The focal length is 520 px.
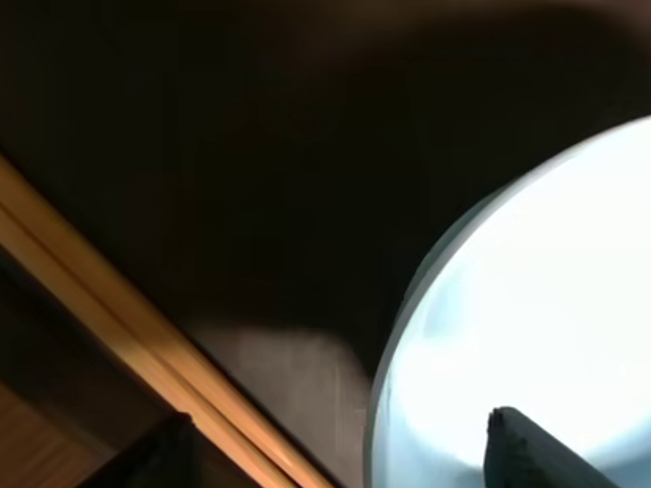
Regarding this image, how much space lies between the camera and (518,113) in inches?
4.92

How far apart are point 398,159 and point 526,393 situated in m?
0.071

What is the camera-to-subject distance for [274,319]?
13.4 cm

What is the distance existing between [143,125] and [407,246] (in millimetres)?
71

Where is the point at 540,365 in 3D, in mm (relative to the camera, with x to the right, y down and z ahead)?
(57, 32, 133)

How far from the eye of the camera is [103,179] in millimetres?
126

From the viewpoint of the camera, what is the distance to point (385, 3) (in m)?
0.120

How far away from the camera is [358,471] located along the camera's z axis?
0.143 metres

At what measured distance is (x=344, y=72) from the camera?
0.401ft

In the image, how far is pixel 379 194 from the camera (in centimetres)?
12.8

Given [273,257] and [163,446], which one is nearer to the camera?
[163,446]

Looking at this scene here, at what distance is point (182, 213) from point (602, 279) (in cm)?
10.7

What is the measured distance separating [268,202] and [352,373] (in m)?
0.050

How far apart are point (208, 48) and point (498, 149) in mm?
73

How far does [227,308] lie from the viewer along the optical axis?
133mm

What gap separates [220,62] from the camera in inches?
4.78

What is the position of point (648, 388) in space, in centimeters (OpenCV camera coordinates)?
(8.7, 3.9, 13.5)

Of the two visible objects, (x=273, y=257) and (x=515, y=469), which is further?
(x=273, y=257)

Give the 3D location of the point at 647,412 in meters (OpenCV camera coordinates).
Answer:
(0.087, 0.046, 0.137)

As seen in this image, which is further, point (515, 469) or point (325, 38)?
point (325, 38)
